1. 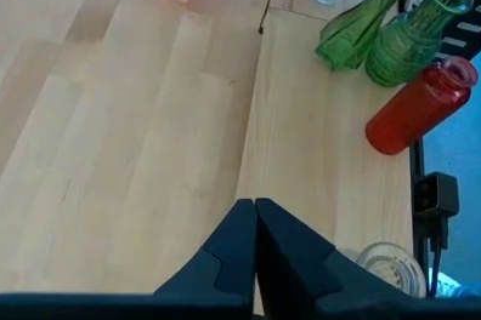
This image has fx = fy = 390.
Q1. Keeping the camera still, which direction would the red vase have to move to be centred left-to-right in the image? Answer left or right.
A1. left

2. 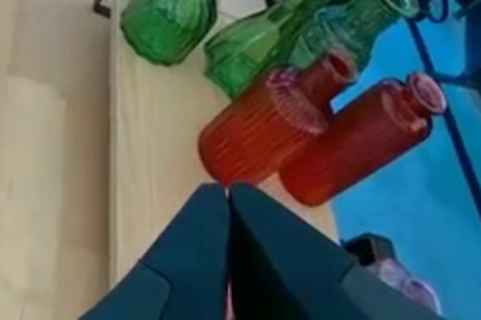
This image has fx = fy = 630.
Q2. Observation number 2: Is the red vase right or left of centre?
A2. right

